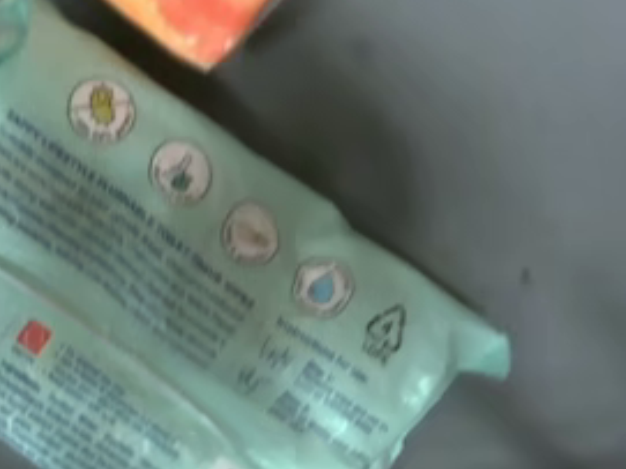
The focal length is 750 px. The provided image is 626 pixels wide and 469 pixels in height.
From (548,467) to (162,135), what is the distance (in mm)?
117

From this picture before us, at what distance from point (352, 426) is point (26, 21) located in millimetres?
102

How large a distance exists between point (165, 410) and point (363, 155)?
68 millimetres

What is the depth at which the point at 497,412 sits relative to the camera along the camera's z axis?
18.2cm

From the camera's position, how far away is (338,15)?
161mm

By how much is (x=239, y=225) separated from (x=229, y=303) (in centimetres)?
1.5

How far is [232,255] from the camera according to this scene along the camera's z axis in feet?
0.480

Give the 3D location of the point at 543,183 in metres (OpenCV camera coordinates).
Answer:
(0.049, -0.011, 0.174)

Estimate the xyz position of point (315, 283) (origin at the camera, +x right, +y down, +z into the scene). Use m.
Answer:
(0.000, 0.010, 0.153)

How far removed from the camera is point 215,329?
0.146m

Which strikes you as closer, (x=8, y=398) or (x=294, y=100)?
(x=8, y=398)

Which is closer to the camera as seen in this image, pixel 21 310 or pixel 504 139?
pixel 21 310

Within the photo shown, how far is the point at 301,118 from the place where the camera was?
164mm

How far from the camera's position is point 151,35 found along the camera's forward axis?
0.140 meters

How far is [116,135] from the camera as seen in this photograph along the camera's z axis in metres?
0.137

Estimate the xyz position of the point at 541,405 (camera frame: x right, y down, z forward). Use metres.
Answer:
(0.050, 0.038, 0.183)

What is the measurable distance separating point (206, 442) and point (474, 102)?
9.1cm

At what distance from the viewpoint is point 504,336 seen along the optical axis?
178 mm

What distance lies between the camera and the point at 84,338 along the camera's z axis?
14.2 centimetres

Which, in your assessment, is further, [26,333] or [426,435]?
[426,435]
